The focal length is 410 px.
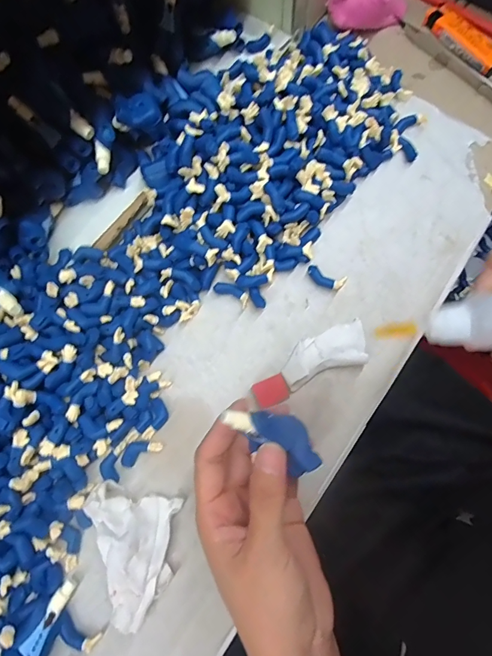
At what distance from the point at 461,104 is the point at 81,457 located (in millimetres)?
410

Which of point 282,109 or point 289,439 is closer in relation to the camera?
point 289,439

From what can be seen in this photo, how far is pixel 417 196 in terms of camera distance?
0.327 meters

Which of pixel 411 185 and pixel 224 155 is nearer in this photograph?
pixel 224 155

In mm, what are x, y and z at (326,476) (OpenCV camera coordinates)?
(54, 99, 272)

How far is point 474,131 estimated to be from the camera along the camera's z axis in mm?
338

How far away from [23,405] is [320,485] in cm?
19.3

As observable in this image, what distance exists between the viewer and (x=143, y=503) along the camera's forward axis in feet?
0.860

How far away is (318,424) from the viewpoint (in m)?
0.281

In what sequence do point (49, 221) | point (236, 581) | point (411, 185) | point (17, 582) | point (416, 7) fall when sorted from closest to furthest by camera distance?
point (236, 581) < point (17, 582) < point (49, 221) < point (411, 185) < point (416, 7)

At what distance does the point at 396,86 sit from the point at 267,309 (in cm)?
22.8

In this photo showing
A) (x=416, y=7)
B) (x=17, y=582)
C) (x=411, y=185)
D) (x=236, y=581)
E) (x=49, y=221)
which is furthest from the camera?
(x=416, y=7)

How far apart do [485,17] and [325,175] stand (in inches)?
9.06

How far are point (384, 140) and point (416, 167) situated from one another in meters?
0.038

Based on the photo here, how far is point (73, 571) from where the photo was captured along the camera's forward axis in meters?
0.256

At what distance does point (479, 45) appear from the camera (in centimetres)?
35.0

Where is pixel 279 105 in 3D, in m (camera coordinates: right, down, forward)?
(0.024, -0.160, 0.294)

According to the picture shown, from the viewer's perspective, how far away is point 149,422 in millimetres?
280

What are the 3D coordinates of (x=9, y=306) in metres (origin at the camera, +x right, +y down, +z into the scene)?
(-0.144, -0.013, 0.248)

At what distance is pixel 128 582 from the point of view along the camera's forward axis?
9.54 inches

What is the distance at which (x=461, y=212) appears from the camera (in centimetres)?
32.0

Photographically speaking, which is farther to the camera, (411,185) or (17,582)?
(411,185)

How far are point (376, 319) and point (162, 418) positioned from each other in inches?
6.57
